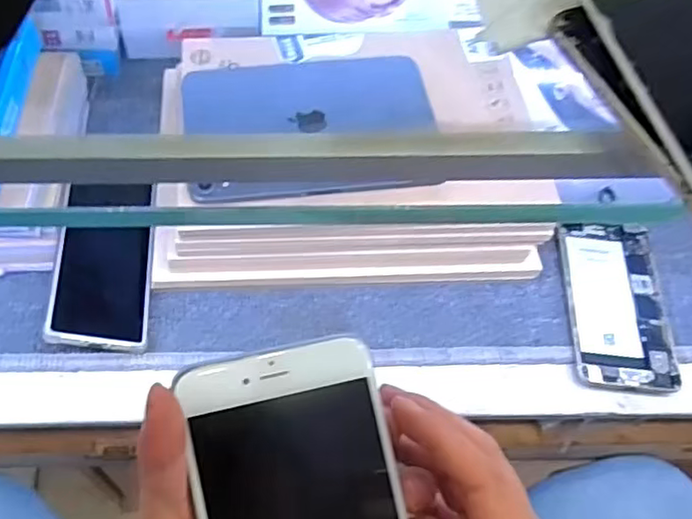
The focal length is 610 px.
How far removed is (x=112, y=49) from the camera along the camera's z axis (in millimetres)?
589

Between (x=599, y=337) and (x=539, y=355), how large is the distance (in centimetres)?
5.2

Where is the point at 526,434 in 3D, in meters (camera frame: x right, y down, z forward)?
(0.153, 0.152, 0.540)

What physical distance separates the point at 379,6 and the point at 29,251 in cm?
39.3

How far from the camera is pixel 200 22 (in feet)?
1.963

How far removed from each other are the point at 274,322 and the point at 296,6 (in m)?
0.315

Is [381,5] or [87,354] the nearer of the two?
[87,354]

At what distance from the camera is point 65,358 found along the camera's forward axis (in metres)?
0.444

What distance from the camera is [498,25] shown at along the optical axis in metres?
0.252

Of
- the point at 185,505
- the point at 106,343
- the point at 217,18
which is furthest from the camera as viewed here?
the point at 217,18

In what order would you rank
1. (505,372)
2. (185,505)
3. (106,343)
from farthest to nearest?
(505,372) > (106,343) > (185,505)

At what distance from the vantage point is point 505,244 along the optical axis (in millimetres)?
508

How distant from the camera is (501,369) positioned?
483 millimetres

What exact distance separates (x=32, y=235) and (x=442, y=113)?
1.134 ft

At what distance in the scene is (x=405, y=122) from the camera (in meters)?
0.499

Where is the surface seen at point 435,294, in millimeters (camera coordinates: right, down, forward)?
(70, 30, 510)

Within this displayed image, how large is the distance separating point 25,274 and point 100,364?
108mm

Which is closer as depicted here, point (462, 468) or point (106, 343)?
point (462, 468)

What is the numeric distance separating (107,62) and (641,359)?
542 mm

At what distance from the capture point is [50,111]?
49.6cm

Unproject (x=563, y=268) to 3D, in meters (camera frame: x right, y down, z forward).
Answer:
(0.178, 0.010, 0.538)

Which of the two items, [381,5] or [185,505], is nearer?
[185,505]

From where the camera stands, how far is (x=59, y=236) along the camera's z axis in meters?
0.461
